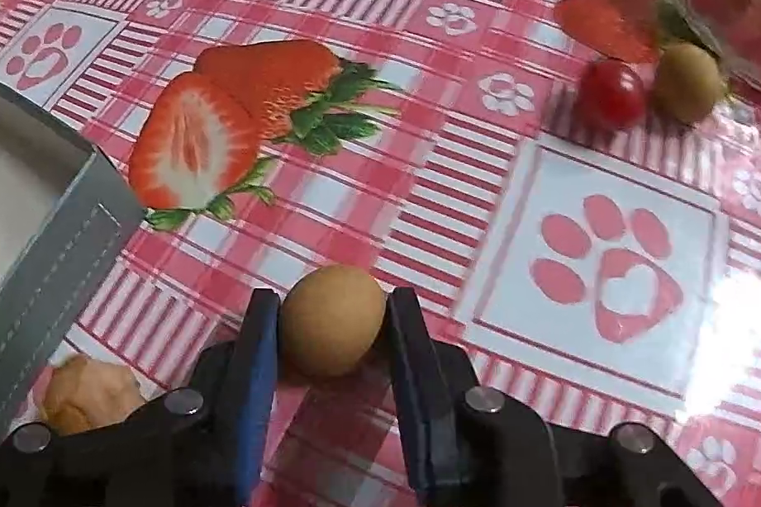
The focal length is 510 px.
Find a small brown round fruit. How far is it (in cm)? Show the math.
Location: (333, 320)
Edges: (279, 319), (381, 326)
Apparent size = √((381 - 279)² + (326 - 319)²) = 102 px
Real size ≈ 2.3 cm
Distance from the camera = focal length × real size / apparent size = 510 × 2.3 / 102 = 11.5 cm
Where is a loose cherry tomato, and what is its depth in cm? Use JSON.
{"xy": [614, 93], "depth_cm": 13.9}
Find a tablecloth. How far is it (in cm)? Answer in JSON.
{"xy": [393, 126], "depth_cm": 16.2}
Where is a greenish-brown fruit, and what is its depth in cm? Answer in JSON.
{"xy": [688, 81], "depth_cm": 13.4}
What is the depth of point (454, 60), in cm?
17.5
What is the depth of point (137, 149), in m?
0.173
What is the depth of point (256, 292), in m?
0.118
